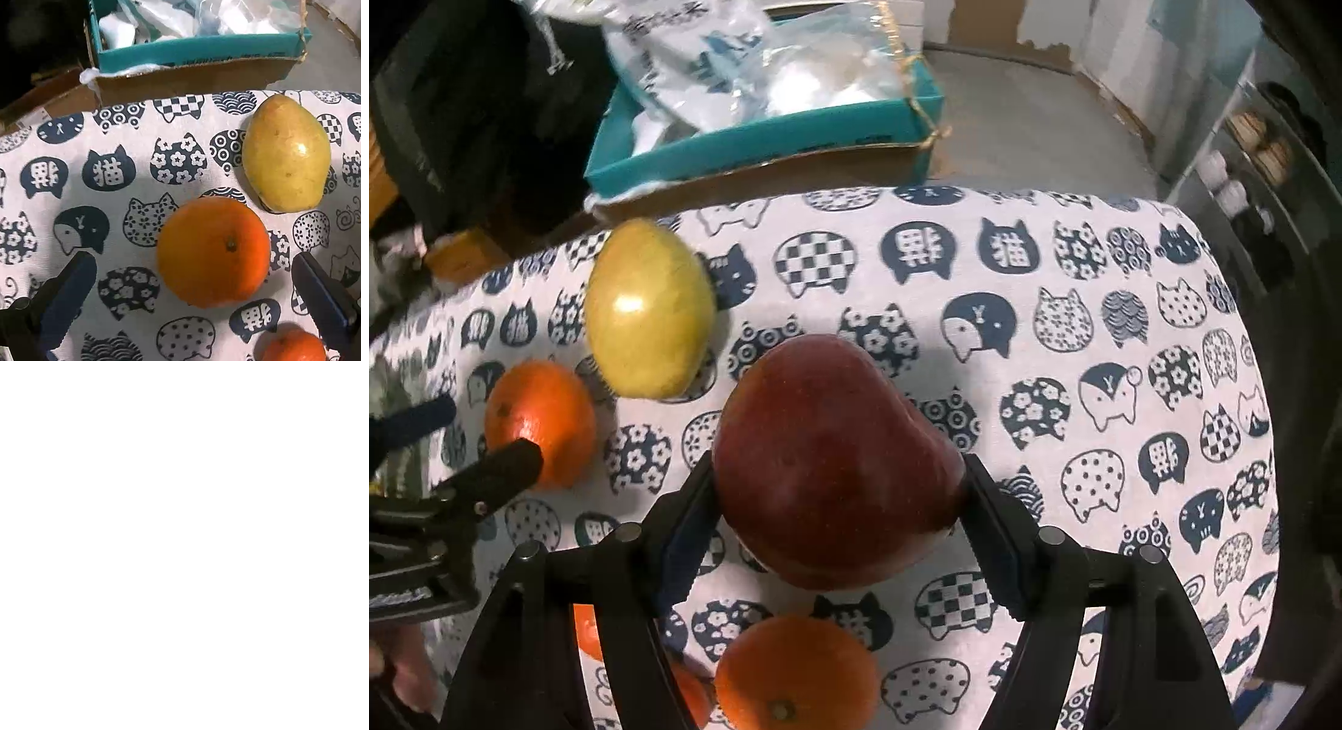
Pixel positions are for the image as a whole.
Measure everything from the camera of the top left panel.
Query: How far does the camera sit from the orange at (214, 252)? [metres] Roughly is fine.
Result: 0.11 m
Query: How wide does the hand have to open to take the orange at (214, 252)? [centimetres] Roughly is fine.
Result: 6 cm
